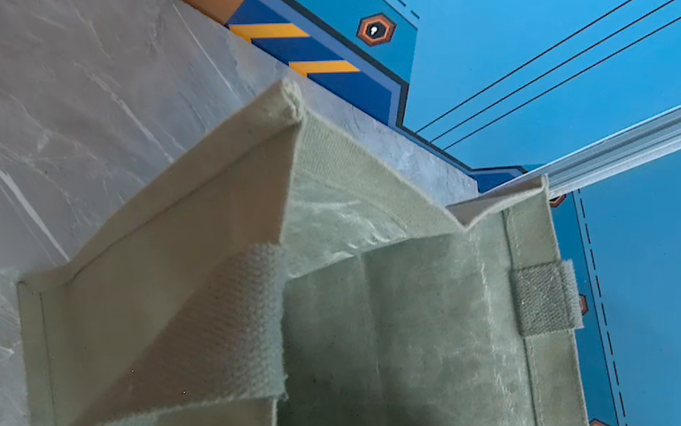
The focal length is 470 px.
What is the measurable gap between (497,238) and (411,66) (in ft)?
1.260

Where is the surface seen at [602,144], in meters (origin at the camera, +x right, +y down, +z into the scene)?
(0.441, -0.105, 0.789)

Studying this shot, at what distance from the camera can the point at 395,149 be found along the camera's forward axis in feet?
2.401

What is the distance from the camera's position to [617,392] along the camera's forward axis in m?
0.691

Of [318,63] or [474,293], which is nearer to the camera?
[474,293]

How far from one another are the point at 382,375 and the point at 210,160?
0.748 ft

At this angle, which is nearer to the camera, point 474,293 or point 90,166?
point 474,293

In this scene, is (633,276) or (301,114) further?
(633,276)

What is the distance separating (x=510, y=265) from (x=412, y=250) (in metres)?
0.074

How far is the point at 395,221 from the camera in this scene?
0.229 metres

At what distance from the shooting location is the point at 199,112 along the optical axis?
50.6 centimetres

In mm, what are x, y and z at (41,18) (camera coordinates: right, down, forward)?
(-245, -147, 430)

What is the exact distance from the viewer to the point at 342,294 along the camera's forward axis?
0.391m

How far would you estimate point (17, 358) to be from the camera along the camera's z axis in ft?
1.089

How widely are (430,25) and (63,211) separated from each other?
1.395 feet

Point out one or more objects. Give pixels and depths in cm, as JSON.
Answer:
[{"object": "strap handle", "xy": [230, 330], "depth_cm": 12.9}]

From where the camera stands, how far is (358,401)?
1.203 feet

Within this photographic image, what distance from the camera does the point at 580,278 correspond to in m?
0.787
